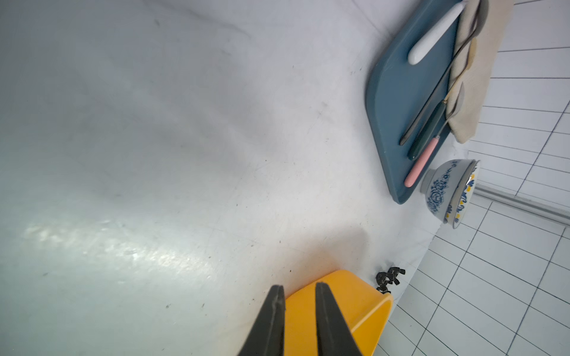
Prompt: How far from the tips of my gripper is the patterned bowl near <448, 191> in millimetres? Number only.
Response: 345

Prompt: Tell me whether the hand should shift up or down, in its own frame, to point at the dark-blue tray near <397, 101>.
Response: up

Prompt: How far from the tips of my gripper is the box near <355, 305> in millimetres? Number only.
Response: 146

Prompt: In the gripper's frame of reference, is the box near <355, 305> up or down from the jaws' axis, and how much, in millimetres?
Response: down: 114

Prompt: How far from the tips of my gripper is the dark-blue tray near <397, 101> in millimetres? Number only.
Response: 209

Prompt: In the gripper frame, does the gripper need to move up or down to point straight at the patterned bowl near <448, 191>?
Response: down

